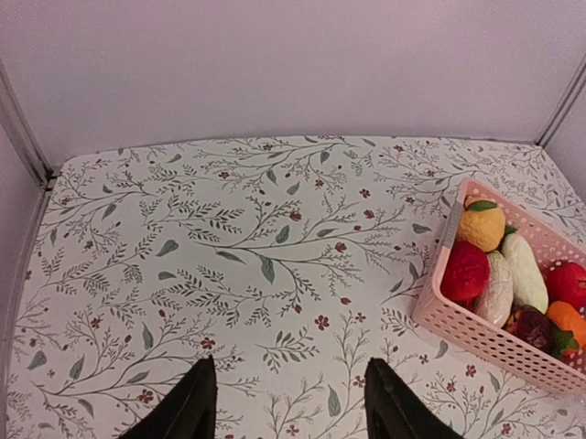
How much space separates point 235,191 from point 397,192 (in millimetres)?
249

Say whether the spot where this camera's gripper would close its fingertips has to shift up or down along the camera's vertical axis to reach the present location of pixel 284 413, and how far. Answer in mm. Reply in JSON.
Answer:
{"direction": "down", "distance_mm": 147}

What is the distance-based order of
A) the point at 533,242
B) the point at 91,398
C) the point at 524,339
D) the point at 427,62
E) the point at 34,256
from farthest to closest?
the point at 427,62 > the point at 533,242 > the point at 34,256 > the point at 524,339 > the point at 91,398

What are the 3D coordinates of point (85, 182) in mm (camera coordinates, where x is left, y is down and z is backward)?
(330, -53, -428)

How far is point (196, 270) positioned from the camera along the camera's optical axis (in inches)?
14.20

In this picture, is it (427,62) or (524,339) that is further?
(427,62)

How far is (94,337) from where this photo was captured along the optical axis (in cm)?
29.1

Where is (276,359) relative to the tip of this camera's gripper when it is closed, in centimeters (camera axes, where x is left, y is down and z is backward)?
(1.5, 10.0, -21.1)

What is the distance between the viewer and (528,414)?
0.261 meters

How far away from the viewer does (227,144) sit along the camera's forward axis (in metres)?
0.502

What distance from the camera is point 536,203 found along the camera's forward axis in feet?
1.634

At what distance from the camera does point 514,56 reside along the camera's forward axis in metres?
0.457

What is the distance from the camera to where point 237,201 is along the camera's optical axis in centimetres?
43.0

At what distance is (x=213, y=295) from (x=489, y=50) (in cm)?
61.8

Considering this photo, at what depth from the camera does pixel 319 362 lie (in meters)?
0.306

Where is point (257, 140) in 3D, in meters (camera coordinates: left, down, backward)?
(0.055, -0.127, -0.514)

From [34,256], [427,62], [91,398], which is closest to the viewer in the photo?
[91,398]

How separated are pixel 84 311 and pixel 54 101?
32.6 centimetres

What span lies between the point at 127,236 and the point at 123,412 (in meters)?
0.223

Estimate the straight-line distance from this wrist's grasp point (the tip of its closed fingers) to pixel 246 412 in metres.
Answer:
0.230

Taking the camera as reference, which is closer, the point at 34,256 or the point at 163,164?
the point at 34,256

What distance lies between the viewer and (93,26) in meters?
0.308

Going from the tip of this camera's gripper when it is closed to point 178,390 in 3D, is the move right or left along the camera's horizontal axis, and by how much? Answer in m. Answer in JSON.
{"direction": "left", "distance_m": 0.031}

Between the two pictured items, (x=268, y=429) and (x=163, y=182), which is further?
(x=163, y=182)

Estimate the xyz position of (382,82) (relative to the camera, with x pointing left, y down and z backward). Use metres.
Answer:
(-0.157, -0.226, -0.484)

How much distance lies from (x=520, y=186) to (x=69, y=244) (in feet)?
2.648

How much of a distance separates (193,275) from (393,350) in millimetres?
248
